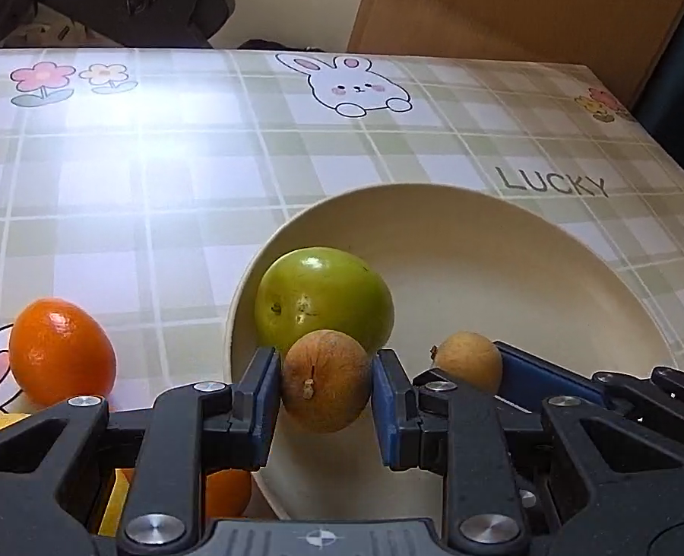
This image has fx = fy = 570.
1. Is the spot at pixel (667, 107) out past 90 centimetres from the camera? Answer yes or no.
No.
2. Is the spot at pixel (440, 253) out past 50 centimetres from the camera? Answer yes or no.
No.
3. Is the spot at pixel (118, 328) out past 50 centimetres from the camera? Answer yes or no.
No.
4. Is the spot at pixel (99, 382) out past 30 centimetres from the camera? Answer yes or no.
No.
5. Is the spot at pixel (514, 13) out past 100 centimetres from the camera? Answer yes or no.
No.
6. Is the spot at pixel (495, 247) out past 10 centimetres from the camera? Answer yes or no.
Yes.
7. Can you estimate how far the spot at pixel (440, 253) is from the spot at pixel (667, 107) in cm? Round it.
Roughly 43 centimetres.
